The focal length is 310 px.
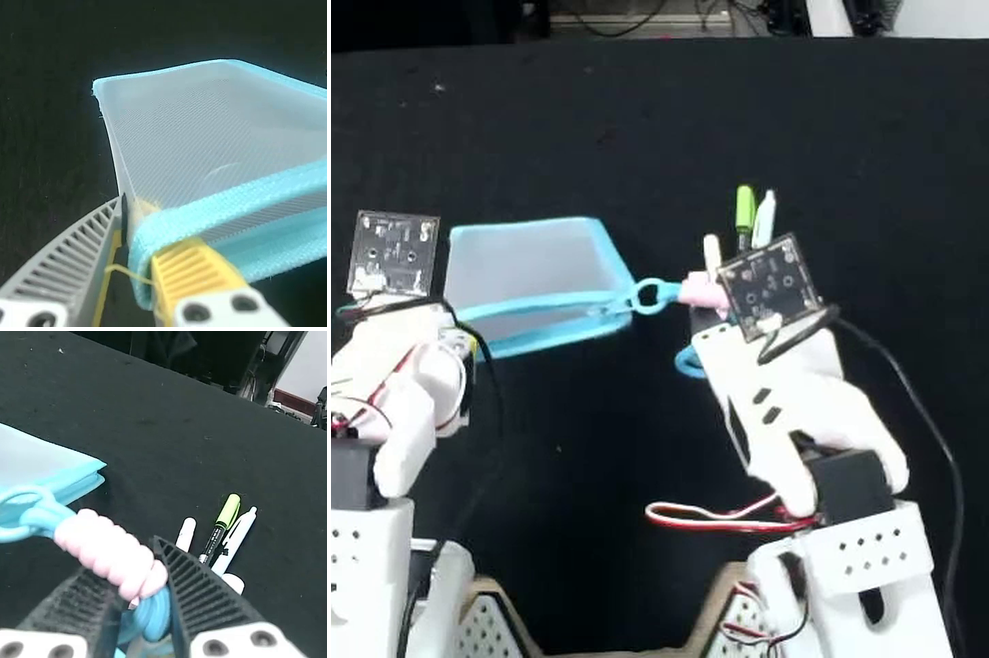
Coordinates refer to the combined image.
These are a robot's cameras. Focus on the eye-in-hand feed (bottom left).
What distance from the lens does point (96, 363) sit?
1.281ft

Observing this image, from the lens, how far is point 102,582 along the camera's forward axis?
0.098 meters

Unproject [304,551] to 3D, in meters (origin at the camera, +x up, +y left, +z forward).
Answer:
(-0.055, -0.135, 0.298)

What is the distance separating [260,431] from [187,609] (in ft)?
1.069

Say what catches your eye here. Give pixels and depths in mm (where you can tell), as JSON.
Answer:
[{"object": "pouch", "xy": [12, 460]}, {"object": "pink coiled cord", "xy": [114, 552]}, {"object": "green marker", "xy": [223, 520], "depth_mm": 293}, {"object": "white pen", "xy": [238, 530], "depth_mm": 296}, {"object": "blue zip ring", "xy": [15, 511]}]

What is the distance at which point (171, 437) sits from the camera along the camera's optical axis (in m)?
0.346

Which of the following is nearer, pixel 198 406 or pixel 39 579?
pixel 39 579

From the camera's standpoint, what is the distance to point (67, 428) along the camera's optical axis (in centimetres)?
32.7

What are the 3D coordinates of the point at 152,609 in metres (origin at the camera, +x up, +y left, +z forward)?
(-0.036, 0.003, 0.097)

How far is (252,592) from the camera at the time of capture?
0.267 metres

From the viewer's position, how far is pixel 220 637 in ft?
0.248

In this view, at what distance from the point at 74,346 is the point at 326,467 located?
34.7cm

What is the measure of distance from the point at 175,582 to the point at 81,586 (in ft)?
0.096

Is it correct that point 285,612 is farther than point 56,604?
Yes

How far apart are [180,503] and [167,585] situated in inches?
7.93

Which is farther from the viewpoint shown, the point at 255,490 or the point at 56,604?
the point at 255,490

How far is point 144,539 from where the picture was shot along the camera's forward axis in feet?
0.907

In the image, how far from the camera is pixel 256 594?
10.50 inches
